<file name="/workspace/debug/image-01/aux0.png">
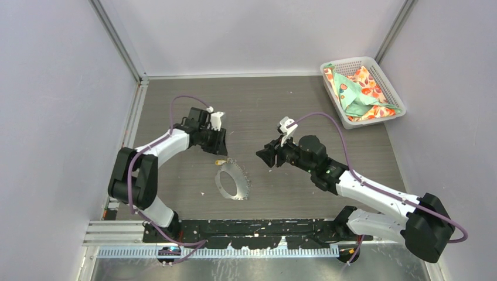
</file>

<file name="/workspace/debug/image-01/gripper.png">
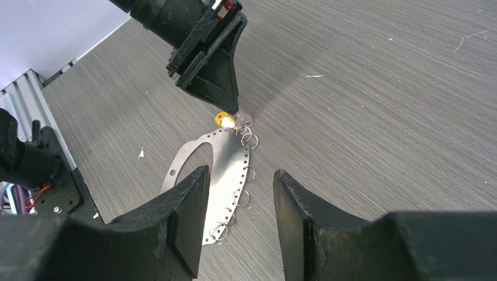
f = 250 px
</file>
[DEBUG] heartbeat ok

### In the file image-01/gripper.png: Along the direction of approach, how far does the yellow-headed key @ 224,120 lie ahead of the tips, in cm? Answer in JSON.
{"estimate_cm": 18.9}

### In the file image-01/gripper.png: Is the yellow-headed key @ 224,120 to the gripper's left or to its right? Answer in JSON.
{"estimate": "left"}

